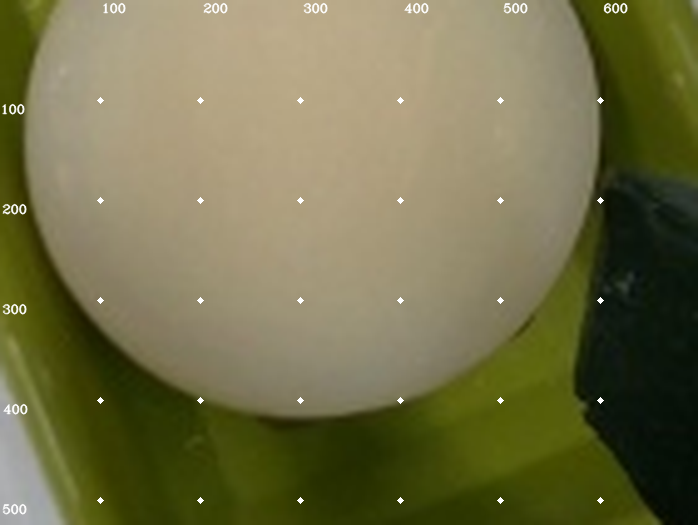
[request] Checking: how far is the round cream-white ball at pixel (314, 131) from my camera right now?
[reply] 11.7 cm
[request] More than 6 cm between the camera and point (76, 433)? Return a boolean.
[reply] True
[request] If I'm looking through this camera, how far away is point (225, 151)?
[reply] 11.7 cm
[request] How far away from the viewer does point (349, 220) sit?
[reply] 11.9 cm
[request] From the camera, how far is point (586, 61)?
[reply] 12.5 cm
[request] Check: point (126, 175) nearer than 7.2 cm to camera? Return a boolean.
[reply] False
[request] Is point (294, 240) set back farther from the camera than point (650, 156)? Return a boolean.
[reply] False
